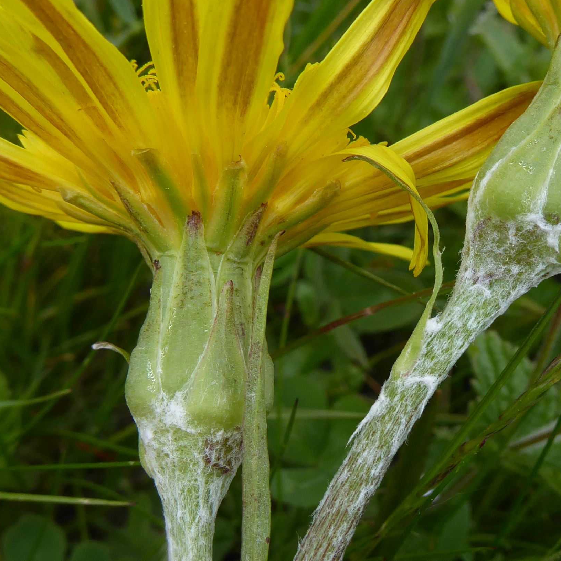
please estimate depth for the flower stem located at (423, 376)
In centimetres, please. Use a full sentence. From the viewpoint of this photo, the flower stem located at (423, 376) is 7.9 cm away.
